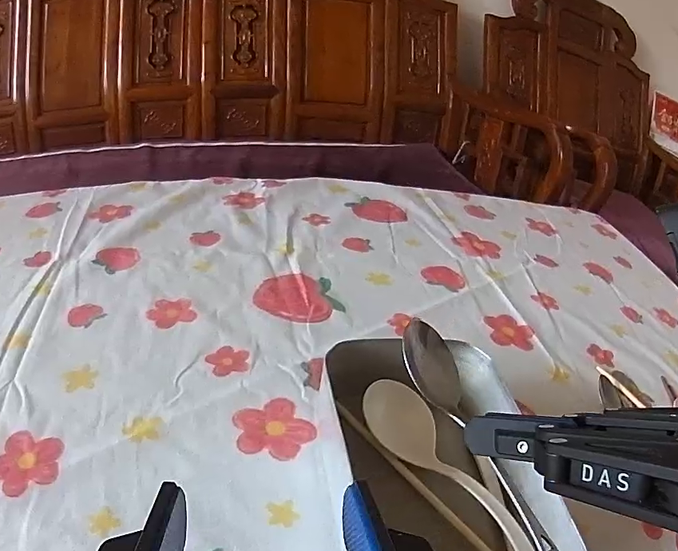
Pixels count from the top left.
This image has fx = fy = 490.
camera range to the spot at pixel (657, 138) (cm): 152.5
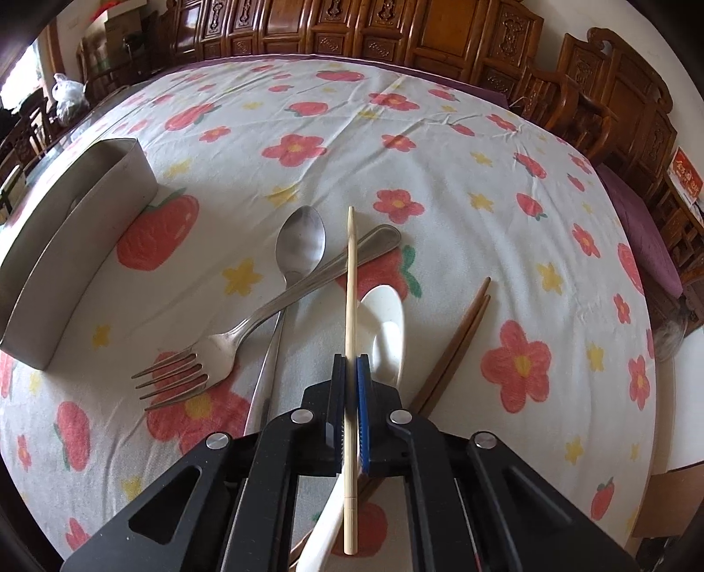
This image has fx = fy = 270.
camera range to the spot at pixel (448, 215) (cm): 18.6
